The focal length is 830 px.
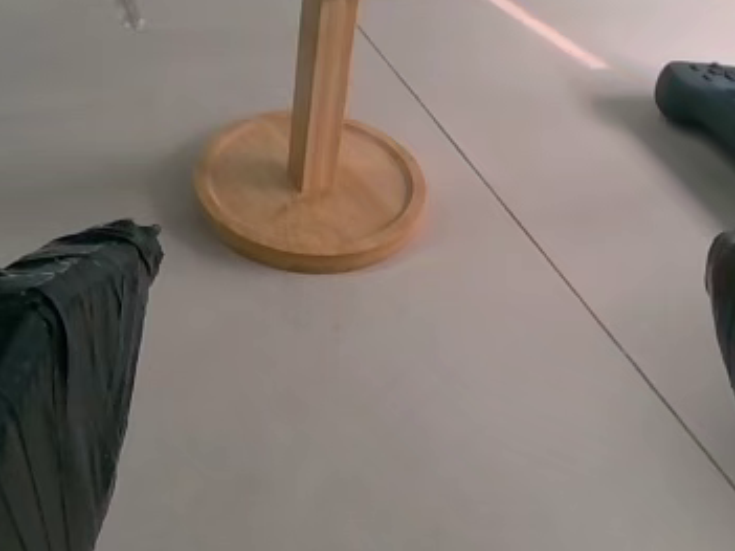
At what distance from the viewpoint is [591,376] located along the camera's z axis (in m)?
0.371

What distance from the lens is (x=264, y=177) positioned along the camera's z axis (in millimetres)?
422

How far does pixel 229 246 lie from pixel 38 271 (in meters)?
0.321

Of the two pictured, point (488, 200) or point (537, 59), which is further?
point (537, 59)

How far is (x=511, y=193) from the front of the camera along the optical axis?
462mm

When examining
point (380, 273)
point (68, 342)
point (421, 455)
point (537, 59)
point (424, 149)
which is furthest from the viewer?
point (537, 59)

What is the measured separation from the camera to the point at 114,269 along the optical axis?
0.290 ft

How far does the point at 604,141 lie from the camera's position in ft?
1.699

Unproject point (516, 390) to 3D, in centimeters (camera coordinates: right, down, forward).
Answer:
(6.3, 4.8, 36.0)

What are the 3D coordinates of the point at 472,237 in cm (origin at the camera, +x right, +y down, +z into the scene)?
(5.4, -2.0, 42.9)

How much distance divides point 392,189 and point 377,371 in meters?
0.114

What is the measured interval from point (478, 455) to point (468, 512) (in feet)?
0.085

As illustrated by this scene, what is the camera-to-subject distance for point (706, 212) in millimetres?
474

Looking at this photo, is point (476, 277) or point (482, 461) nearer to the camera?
point (482, 461)

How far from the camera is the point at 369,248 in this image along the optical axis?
1.295ft

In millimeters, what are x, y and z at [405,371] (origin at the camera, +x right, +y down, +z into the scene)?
(15, 40, 359)

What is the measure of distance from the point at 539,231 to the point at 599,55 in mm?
229

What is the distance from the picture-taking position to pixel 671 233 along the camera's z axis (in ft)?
1.498

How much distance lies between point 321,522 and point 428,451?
0.173ft

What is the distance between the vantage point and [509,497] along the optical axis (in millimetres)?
321

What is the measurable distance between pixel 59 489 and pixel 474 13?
609 mm

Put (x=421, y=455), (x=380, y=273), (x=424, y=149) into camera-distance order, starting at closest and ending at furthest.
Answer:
1. (x=421, y=455)
2. (x=380, y=273)
3. (x=424, y=149)

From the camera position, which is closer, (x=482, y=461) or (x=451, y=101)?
(x=482, y=461)
